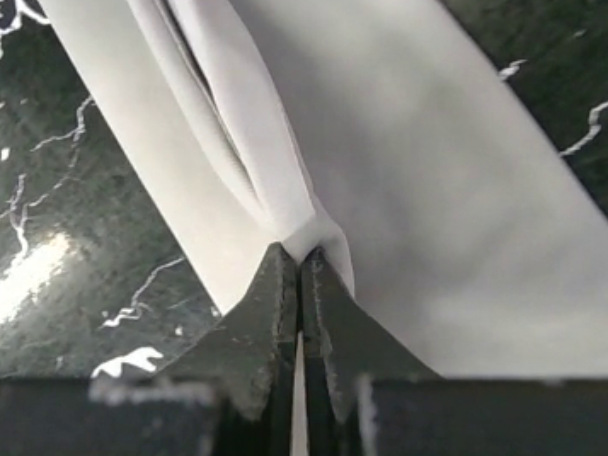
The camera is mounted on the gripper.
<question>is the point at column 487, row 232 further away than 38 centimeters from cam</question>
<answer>no</answer>
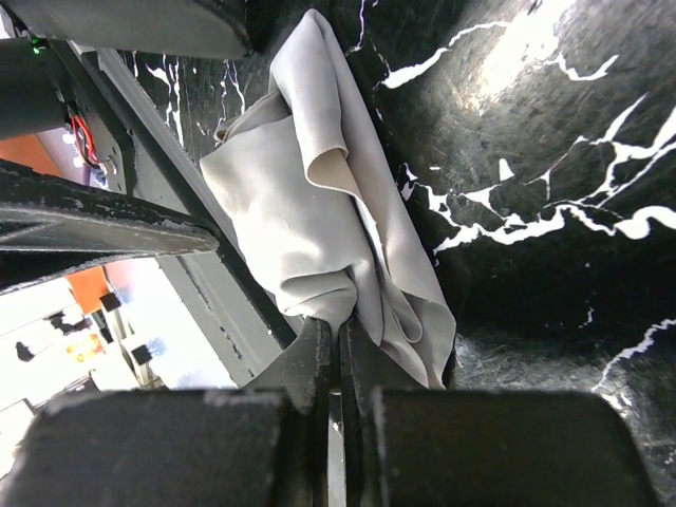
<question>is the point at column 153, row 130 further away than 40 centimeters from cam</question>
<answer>no</answer>
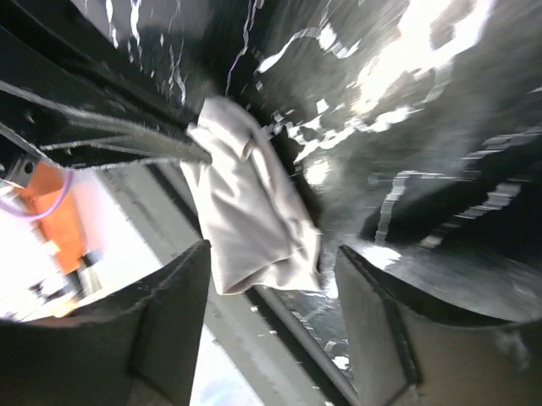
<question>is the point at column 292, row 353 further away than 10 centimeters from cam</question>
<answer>yes</answer>
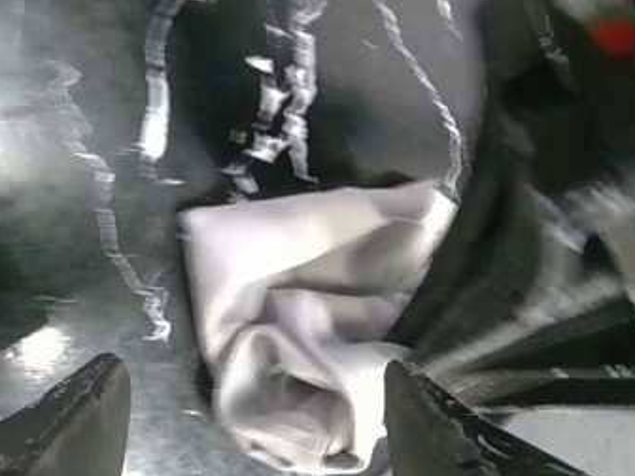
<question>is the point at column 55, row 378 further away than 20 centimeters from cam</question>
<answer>no</answer>
